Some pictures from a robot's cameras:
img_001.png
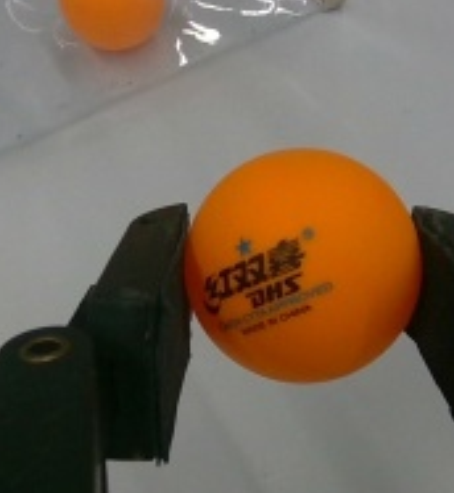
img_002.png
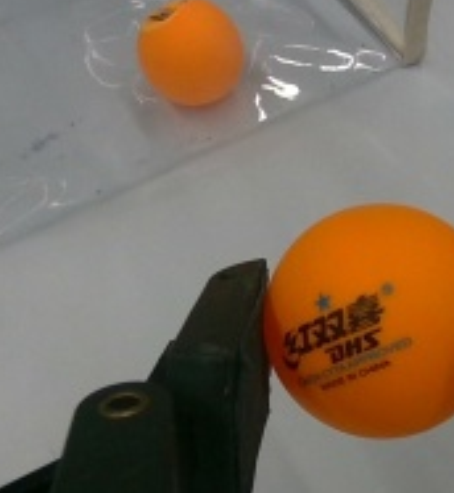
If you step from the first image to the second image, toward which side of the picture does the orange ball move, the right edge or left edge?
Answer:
right edge
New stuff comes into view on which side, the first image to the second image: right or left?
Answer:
left
